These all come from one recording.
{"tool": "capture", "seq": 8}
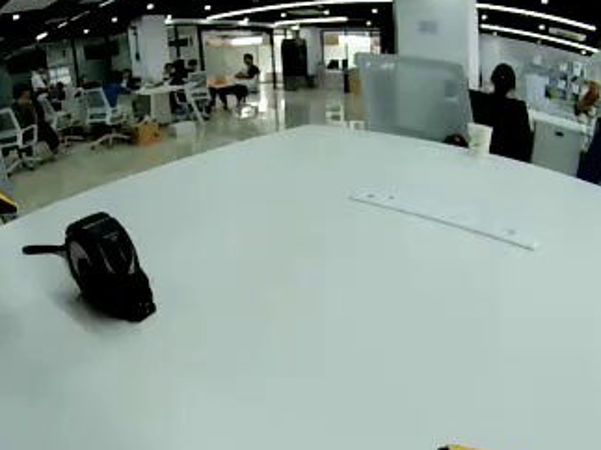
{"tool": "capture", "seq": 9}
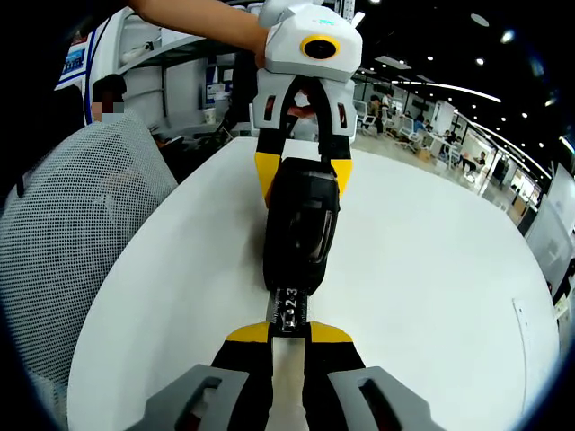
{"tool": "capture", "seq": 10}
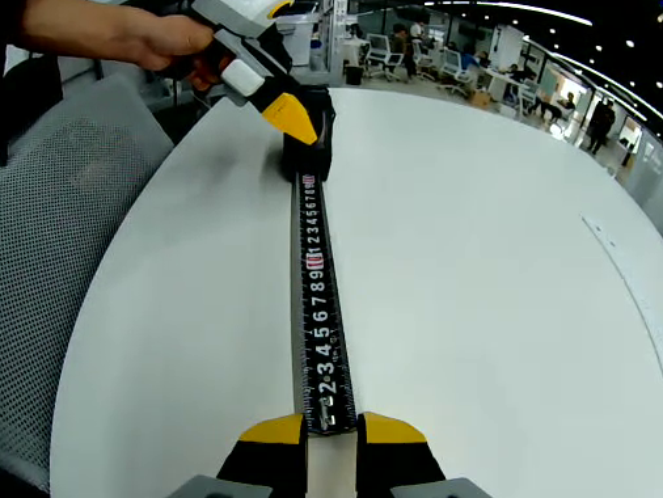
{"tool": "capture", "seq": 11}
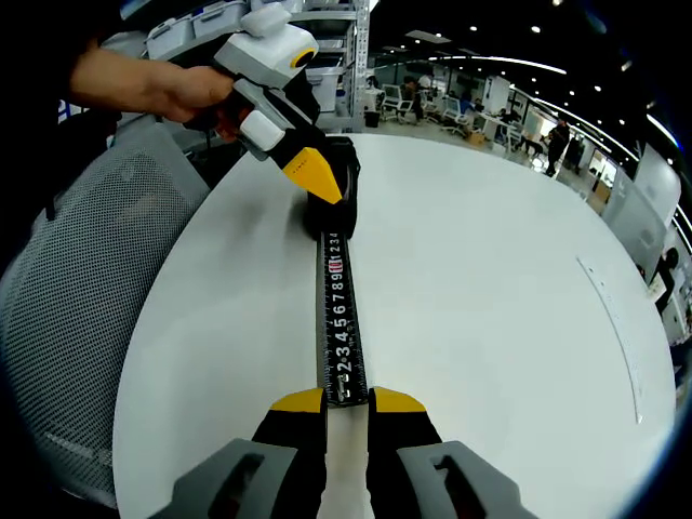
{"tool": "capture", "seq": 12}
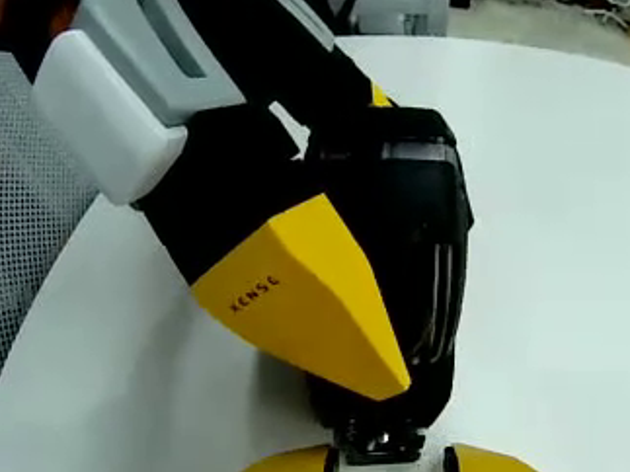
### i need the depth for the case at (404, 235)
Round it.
0.1 metres

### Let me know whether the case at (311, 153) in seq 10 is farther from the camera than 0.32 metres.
No

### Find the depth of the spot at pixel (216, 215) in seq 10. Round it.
0.2 metres

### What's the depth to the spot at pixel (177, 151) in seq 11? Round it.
0.2 metres

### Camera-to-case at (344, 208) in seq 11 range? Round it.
0.2 metres

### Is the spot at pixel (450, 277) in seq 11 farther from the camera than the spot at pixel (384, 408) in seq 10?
Yes

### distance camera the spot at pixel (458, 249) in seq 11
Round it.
0.2 metres

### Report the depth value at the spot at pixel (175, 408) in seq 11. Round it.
0.1 metres

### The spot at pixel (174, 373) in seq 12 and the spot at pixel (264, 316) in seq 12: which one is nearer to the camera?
The spot at pixel (264, 316) in seq 12

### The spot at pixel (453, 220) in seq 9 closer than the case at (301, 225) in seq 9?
No

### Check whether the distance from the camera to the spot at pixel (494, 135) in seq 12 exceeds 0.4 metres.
No

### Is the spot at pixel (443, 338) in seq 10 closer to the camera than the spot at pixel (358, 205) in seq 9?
Yes

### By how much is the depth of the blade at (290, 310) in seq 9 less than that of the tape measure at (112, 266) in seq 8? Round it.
0.2 metres

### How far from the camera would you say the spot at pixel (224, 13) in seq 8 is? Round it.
4.9 metres

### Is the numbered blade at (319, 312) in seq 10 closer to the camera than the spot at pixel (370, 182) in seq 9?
Yes

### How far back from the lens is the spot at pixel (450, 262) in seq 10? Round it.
0.2 metres

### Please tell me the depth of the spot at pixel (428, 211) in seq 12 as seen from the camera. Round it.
0.1 metres

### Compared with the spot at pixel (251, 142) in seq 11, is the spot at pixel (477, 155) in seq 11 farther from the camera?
Yes

